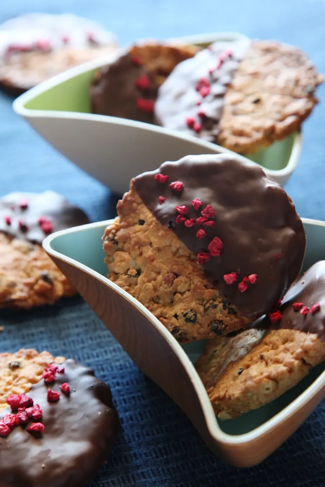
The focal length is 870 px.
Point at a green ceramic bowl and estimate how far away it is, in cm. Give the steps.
Position in the image: (126, 136)
Opposite edges: (15, 110), (298, 159)
Apparent size = sqrt((298 - 15)^2 + (159 - 110)^2) = 287 px
Actual size: about 13.5 cm
Depth = focal length * actual size / apparent size = 870 * 13.5 / 287 = 40.9 cm
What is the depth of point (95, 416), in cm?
33.1
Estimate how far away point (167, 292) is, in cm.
32.9
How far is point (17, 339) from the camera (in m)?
0.38
